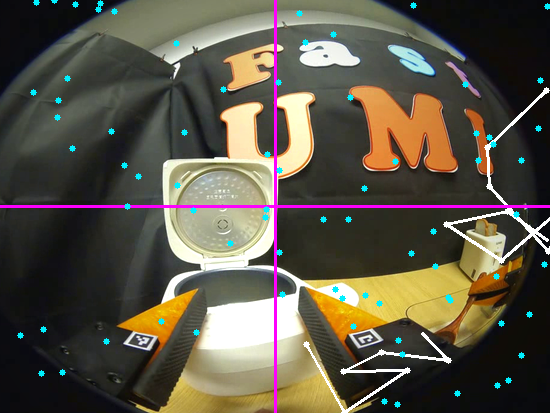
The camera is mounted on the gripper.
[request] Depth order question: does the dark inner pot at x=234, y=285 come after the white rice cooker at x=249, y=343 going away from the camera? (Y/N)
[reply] Y
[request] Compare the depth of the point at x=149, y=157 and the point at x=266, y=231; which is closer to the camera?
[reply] the point at x=266, y=231
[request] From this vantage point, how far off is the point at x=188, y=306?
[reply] around 102 millimetres
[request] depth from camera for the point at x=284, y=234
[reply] around 577 millimetres
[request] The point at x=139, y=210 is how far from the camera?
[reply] around 550 millimetres
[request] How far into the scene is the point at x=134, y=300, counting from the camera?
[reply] around 440 millimetres
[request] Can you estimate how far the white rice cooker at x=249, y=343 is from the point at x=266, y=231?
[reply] around 325 millimetres
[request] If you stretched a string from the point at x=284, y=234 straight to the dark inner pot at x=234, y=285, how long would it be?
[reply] around 249 millimetres
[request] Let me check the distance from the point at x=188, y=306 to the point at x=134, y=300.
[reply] around 596 millimetres
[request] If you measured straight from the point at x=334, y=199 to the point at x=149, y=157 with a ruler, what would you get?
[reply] around 688 millimetres
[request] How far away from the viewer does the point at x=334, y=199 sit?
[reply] around 528 millimetres
